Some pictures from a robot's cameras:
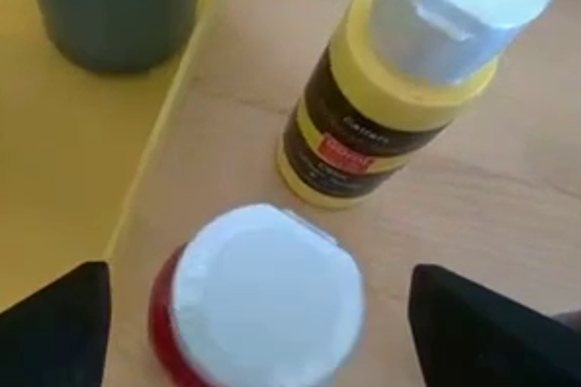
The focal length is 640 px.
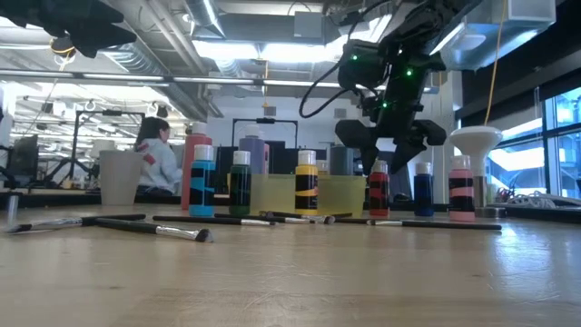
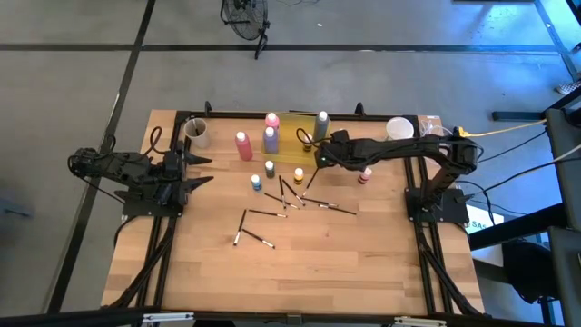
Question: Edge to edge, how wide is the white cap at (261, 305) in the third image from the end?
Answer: Around 0.026 m, I'd say.

